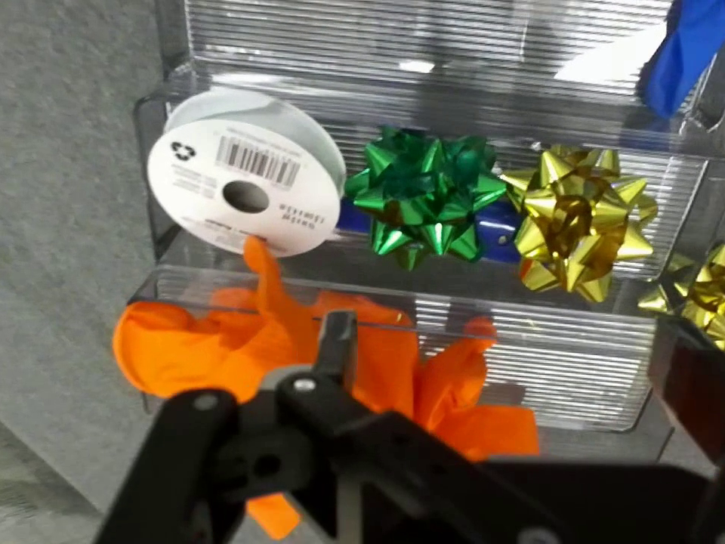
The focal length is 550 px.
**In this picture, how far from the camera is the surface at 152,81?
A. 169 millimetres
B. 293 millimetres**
B. 293 millimetres

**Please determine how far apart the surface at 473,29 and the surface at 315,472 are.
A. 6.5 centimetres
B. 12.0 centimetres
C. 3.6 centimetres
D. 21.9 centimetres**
D. 21.9 centimetres

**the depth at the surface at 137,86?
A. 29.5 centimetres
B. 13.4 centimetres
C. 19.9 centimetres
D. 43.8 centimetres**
A. 29.5 centimetres

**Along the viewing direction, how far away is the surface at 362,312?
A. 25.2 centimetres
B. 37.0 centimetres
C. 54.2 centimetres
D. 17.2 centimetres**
A. 25.2 centimetres

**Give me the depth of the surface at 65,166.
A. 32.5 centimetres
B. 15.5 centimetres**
A. 32.5 centimetres

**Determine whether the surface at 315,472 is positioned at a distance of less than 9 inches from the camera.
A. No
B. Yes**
B. Yes

